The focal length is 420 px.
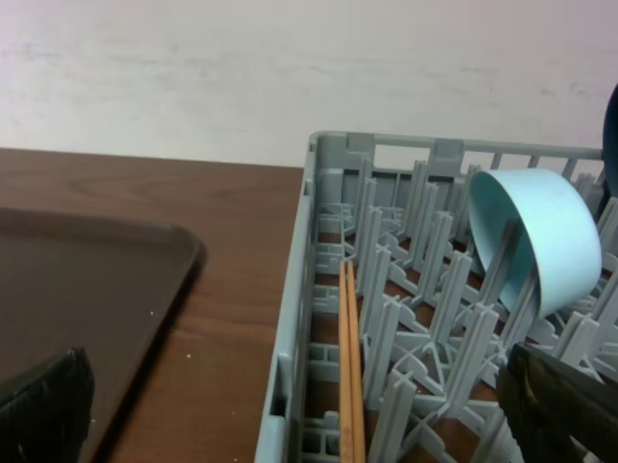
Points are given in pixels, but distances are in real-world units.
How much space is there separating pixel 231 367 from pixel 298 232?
0.369 feet

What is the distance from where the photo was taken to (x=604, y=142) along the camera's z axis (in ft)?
1.371

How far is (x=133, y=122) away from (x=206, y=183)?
0.151 m

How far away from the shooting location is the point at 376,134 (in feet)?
1.482

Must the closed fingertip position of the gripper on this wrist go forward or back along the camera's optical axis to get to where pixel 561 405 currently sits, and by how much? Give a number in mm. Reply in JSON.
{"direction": "back", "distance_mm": 20}

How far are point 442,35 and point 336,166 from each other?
0.223 m

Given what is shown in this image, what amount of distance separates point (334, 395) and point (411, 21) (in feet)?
1.472

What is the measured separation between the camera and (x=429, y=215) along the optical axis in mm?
383

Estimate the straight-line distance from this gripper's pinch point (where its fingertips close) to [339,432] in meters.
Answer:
0.171

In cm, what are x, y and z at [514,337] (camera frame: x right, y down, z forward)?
(14.8, 7.7, 30.7)

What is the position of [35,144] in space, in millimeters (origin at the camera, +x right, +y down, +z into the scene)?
(-415, -132, 609)

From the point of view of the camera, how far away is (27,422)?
0.236 ft

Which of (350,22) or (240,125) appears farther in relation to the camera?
(240,125)

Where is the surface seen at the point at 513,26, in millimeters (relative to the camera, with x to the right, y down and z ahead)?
(247, -249, 513)

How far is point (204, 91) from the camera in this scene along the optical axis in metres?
0.562

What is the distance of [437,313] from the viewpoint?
30.8 cm

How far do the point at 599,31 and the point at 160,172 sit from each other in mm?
580

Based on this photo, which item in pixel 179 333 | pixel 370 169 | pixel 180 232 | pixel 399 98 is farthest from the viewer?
pixel 399 98

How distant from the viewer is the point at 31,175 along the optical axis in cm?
54.0

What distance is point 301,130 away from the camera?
58.5cm

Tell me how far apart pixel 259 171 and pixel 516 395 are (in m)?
0.533

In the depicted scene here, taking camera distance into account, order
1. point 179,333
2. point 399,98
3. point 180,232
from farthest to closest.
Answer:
point 399,98 > point 180,232 > point 179,333

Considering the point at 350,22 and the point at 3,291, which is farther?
the point at 350,22

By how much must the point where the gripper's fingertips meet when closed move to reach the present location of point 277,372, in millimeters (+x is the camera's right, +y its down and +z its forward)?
(-9, 26, 83)

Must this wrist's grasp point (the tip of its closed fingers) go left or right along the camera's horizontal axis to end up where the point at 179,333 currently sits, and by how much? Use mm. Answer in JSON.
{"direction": "left", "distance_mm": 97}

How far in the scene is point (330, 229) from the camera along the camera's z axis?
0.456 m
